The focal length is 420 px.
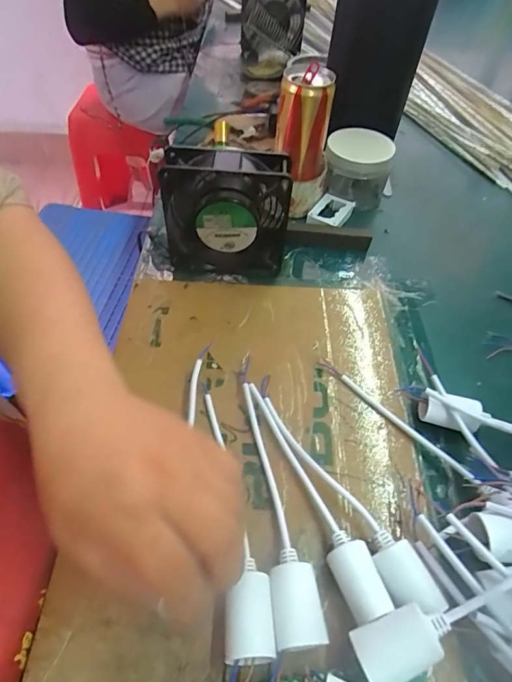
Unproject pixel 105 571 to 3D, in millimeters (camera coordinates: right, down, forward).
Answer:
(-77, 118, 213)

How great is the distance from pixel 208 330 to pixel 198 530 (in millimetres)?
231

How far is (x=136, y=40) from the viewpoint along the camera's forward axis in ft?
3.387

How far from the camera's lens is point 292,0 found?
0.766 m

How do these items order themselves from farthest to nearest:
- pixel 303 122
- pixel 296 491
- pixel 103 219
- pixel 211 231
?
pixel 103 219, pixel 303 122, pixel 211 231, pixel 296 491

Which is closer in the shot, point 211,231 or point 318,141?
point 211,231

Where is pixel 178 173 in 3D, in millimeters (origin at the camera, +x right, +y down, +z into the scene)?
(-68, -147, 365)

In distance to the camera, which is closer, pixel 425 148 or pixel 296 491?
pixel 296 491

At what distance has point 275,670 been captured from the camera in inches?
9.53

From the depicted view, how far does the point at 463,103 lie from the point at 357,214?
395 mm

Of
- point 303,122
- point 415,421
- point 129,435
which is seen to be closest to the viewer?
point 129,435

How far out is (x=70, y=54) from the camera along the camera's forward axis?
1445mm

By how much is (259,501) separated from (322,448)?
2.64 inches

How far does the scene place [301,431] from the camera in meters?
0.345

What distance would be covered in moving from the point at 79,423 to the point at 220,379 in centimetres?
16.4

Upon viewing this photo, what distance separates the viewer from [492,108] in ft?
2.285

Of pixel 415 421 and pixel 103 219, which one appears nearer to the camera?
pixel 415 421

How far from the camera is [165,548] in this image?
19.6cm

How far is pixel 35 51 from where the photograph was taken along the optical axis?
1486 mm

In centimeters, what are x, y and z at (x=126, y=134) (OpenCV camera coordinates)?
(-40.3, -64.2, 129.3)

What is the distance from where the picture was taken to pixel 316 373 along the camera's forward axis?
380 mm

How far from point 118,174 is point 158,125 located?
14.05 inches
